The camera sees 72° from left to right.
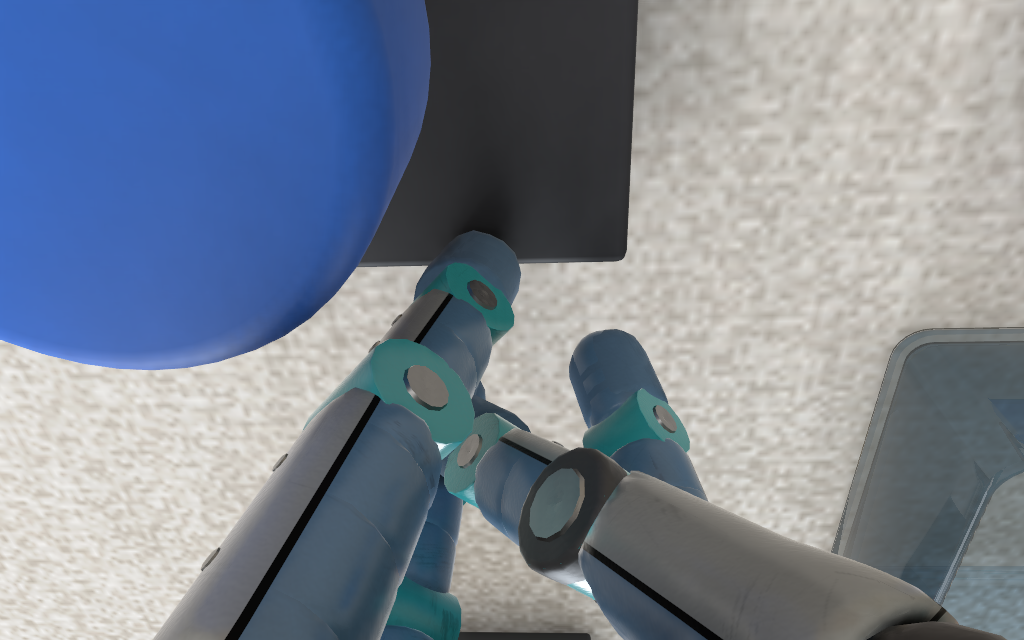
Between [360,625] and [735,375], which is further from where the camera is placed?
[735,375]

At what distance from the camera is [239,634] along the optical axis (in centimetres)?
4.8

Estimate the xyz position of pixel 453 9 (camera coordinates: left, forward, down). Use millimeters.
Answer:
(9, 107, -47)

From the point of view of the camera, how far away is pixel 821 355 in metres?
0.223

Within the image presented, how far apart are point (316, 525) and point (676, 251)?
0.541 ft

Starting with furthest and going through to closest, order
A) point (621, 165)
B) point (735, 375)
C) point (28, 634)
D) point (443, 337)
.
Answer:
point (28, 634) → point (735, 375) → point (621, 165) → point (443, 337)

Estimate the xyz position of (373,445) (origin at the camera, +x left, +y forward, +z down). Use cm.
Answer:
(1.3, 6.8, 1.2)

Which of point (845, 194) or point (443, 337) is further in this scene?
point (845, 194)

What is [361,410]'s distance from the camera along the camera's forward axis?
2.79 inches

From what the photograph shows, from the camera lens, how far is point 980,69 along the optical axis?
17.4 cm

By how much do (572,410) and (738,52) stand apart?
123mm

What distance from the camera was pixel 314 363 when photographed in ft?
0.764

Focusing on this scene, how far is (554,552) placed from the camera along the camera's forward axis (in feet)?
0.246

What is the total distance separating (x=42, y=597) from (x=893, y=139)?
37.5 cm

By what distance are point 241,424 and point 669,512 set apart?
215 millimetres

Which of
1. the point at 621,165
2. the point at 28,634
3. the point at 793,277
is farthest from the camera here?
the point at 28,634

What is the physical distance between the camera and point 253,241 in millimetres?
54

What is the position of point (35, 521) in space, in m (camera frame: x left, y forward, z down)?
(0.192, 0.282, 0.081)

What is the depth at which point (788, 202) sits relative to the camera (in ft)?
0.640

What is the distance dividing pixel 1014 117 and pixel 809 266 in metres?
0.061

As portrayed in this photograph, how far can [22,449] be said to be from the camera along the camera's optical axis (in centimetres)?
26.0

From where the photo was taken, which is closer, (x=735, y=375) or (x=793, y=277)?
(x=793, y=277)

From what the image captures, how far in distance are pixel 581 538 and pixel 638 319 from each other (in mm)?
150
